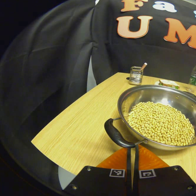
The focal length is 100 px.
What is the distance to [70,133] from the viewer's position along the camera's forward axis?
0.246 metres

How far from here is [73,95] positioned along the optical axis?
84.1 centimetres

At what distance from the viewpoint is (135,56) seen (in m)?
0.710

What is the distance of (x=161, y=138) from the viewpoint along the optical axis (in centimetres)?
16.7

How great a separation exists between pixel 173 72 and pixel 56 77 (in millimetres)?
960

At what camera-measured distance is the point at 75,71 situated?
2.568 ft

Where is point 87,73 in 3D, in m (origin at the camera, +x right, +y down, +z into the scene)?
(-0.113, -0.256, 0.863)

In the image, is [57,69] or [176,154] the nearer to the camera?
[176,154]

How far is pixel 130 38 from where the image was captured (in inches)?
25.17

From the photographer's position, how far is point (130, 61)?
761 mm

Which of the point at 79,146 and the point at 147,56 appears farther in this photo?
the point at 147,56

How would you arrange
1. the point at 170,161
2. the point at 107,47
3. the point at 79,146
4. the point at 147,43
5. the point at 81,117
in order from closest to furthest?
the point at 170,161, the point at 79,146, the point at 81,117, the point at 147,43, the point at 107,47

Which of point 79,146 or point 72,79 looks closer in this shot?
point 79,146

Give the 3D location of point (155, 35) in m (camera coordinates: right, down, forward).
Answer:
(0.399, -0.597, 0.504)

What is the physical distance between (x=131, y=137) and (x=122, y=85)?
0.388 metres

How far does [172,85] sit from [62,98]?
0.806 meters

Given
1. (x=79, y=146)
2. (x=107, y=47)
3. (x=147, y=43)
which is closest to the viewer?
(x=79, y=146)

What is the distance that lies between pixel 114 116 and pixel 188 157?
25.7 cm

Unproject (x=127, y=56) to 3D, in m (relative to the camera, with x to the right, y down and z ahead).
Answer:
(0.232, -0.435, 0.753)

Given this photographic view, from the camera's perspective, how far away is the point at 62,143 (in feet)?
0.709

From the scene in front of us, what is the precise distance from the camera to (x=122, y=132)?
0.737ft

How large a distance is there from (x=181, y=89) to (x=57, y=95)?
0.928 meters

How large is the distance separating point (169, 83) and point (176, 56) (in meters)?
0.373
